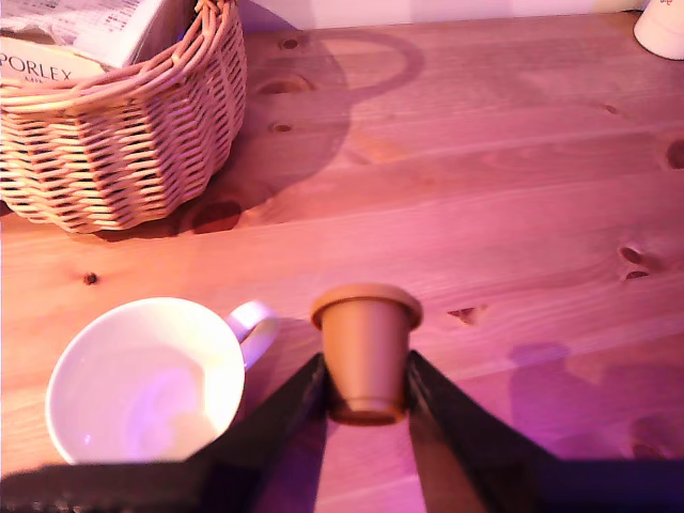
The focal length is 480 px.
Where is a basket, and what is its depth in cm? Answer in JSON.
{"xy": [119, 139], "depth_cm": 26.6}
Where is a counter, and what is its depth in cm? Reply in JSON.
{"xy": [513, 214], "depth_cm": 38.6}
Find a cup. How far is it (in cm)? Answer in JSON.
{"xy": [150, 393], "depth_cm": 27.8}
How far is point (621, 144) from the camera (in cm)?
44.2
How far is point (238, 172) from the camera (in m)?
0.39
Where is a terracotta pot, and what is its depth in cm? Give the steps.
Location: (364, 346)
Edge pixels: (367, 283), (367, 424)
Size in the image = 424 - 283 = 141 px
True size ~ 3.3 cm
Depth = focal length * true size / size in the image = 480 * 3.3 / 141 = 11.2 cm
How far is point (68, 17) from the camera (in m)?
0.27
